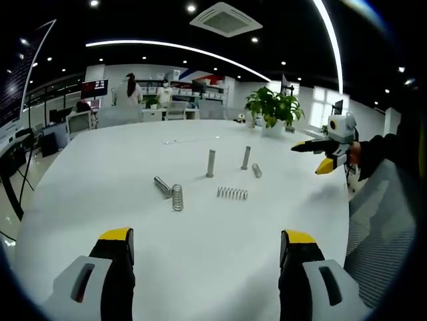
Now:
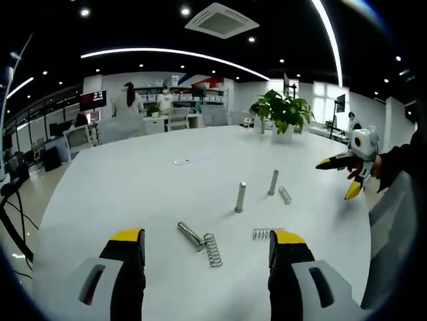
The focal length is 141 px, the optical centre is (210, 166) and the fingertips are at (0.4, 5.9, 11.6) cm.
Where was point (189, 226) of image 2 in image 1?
[162, 180]
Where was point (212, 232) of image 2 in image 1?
[180, 184]
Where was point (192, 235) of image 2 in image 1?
[163, 185]
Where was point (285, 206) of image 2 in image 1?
[255, 179]
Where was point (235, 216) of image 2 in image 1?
[205, 179]
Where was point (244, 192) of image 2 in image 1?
[214, 157]
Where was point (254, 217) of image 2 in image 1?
[222, 182]
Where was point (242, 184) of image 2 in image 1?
[212, 149]
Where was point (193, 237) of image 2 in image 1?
[163, 186]
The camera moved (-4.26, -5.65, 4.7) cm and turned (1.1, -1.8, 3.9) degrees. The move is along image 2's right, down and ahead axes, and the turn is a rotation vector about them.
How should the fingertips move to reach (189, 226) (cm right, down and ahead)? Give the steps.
In image 1: (162, 180)
Lens distortion: small
Without the rotation = (162, 180) rotated by (-1.1, 1.8, -3.9) degrees = (168, 186)
Disparity in y = 186 - 226 = -40 px
Pixels from centre = 186 - 166 = 20 px
Depth = (focal length * move down - pixels from centre * move ahead) / disparity = (141 * (-5.65) - 20 * 4.7) / (-40) = (-796.65 - 94) / (-40) = -890.65 / (-40) = 22.3 cm
Right of the camera ~ -3.5 cm
Down from the camera ~ 10.1 cm
Offset = (right, down, depth) - fingertips = (-3.5, 10.1, 22.3) - (0.4, 5.9, 11.6) = (-3.9, 4.2, 10.7) cm
Between the fingers? no
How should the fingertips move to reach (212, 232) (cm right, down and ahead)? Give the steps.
In image 1: (180, 184)
Lens distortion: too large to triangulate
Depth ~ 20.6 cm
Right of the camera ~ 0.3 cm
Down from the camera ~ 10.4 cm
Offset = (right, down, depth) - fingertips = (0.3, 10.4, 20.6) - (0.4, 5.9, 11.6) = (-0.1, 4.5, 9.0) cm
Between the fingers? no
